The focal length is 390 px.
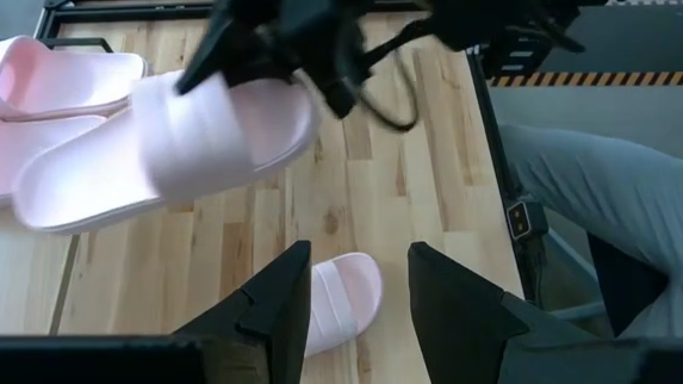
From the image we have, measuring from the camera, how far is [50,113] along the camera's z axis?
0.402m

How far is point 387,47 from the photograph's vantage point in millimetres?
289

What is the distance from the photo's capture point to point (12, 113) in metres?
0.396

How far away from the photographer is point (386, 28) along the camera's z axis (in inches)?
27.69

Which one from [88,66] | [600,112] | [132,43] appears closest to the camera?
[88,66]

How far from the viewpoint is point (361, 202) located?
56.5cm

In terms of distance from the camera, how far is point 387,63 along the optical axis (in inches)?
26.43

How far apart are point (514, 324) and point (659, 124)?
223.6cm

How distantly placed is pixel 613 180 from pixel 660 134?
4.424 feet

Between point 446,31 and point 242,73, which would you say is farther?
point 242,73

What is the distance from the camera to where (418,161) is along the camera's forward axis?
0.595 meters

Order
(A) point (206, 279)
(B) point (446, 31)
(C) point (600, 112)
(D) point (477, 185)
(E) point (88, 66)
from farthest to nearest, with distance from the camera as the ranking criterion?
(C) point (600, 112)
(D) point (477, 185)
(A) point (206, 279)
(E) point (88, 66)
(B) point (446, 31)

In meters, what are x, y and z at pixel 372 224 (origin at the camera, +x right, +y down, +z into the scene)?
(0.044, 0.047, 0.552)

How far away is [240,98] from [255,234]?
0.294 m

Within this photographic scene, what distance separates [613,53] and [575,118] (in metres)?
0.413

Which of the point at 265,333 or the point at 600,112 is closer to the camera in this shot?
the point at 265,333

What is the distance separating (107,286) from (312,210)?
29.3cm

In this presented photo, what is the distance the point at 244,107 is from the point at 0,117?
315mm

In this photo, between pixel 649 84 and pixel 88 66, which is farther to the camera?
pixel 649 84

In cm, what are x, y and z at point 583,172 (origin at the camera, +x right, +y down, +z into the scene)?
(48.8, -4.0, 78.7)

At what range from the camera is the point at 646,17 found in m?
1.965

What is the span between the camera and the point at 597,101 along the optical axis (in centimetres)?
181.2

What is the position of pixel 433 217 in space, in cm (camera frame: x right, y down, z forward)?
(13.2, 3.7, 55.9)
